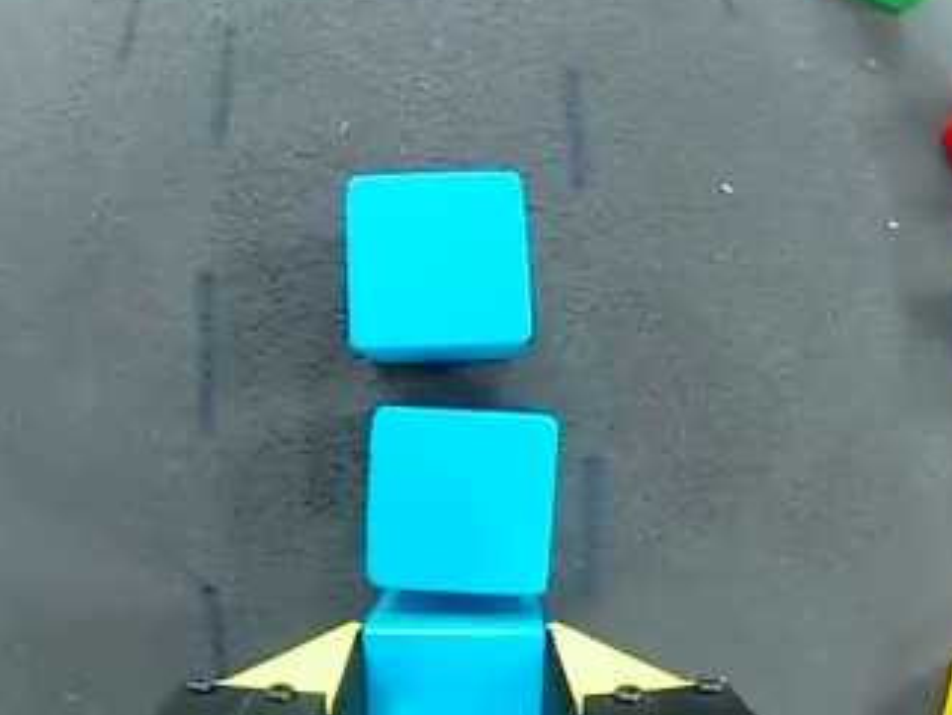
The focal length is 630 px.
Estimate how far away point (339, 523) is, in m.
0.13
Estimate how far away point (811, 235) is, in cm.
12.9
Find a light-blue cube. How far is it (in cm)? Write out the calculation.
Pixel: (434, 235)
Endpoints: (436, 172), (441, 359)
Size in pixels = √((441 - 436)² + (359 - 172)²) = 187 px
True size ≈ 3.2 cm
Distance from the camera = focal length × true size / size in pixels = 630 × 3.2 / 187 = 10.8 cm
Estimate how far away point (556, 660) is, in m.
0.09
